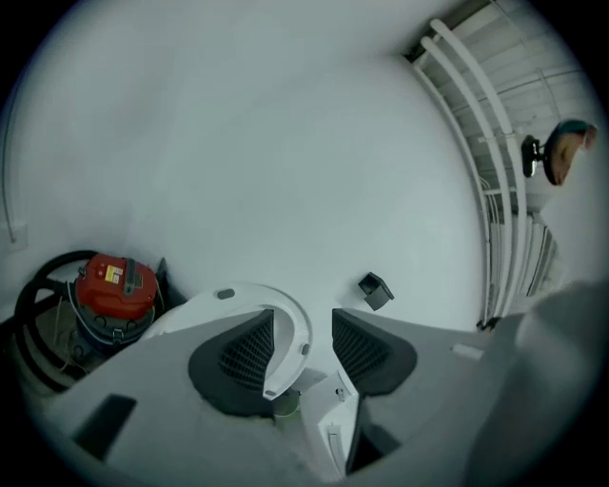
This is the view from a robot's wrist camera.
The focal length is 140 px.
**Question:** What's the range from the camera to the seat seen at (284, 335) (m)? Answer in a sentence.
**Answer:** In this image, the depth of the seat seen at (284, 335) is roughly 0.350 metres.

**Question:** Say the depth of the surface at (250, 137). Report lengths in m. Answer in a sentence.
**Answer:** Looking through the camera, the surface at (250, 137) is about 0.545 metres away.

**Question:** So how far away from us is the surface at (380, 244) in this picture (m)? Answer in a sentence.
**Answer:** The surface at (380, 244) sits 0.738 metres from the camera.

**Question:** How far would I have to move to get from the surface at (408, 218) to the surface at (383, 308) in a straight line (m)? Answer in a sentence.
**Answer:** The distance separating the surface at (408, 218) and the surface at (383, 308) is roughly 0.595 metres.

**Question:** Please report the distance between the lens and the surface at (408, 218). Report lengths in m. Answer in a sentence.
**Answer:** In camera coordinates, the surface at (408, 218) has a depth of 0.749 metres.

